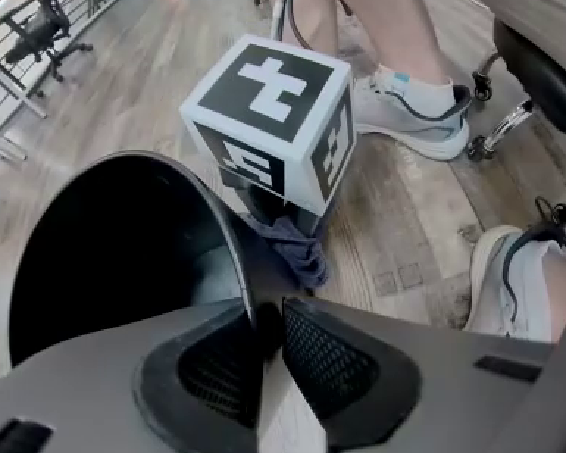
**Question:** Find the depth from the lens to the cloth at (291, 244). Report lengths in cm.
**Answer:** 24 centimetres

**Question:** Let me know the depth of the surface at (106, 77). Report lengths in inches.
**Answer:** 30 inches

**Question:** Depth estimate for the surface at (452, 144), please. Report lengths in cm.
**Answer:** 30 centimetres

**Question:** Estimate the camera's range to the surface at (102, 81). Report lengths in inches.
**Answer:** 29 inches

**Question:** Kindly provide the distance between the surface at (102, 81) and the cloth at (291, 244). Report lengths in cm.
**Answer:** 126 centimetres

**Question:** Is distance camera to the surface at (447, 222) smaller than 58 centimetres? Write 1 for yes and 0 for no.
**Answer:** 1

